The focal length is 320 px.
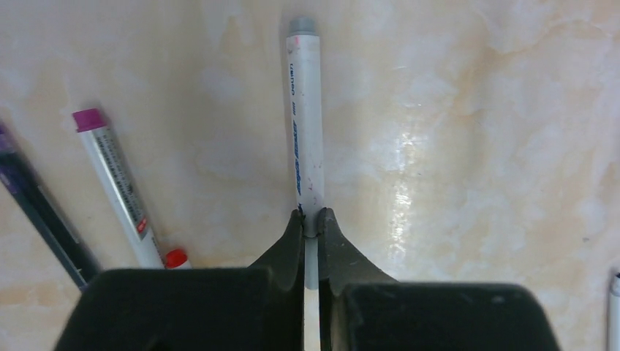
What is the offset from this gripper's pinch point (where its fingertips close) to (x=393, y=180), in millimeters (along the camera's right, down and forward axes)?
(39, -17, 6)

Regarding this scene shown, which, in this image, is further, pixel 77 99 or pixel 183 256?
pixel 183 256

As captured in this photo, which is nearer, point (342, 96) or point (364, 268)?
point (364, 268)

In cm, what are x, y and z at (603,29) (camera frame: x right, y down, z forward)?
(13.4, -6.8, 14.6)

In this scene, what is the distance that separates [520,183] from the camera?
165 mm

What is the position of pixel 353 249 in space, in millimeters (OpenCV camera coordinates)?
(12, 22, 95)

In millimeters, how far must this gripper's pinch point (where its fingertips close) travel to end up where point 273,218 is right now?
21

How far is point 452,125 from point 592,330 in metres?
0.179

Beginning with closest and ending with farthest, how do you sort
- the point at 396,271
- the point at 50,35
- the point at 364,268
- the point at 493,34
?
the point at 364,268, the point at 50,35, the point at 493,34, the point at 396,271

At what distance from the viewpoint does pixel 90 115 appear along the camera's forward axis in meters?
0.123

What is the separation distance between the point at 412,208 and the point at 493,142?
0.168 feet

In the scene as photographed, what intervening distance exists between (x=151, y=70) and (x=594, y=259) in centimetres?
25.9

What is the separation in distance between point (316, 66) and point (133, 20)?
0.074 meters

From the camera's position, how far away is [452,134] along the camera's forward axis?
152mm

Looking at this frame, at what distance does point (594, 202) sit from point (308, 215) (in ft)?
0.534

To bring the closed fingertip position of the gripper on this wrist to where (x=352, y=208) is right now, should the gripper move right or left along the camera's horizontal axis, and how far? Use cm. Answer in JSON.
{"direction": "right", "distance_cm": 1.8}

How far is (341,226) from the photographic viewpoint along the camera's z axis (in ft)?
0.523

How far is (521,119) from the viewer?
0.154 meters

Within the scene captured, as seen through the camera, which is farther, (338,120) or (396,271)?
(396,271)

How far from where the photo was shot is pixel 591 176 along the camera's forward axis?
0.555 ft

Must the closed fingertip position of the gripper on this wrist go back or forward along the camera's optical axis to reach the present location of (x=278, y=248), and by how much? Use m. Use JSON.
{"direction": "back", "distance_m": 0.053}

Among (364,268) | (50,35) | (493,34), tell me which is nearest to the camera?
(364,268)

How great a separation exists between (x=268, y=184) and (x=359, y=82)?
0.062m

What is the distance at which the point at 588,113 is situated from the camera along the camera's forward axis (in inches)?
6.21

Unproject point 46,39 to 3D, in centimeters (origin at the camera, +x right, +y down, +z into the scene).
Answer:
(-10.3, -5.2, 12.0)

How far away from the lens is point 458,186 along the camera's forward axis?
0.528ft

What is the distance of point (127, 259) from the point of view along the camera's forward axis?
0.493 ft
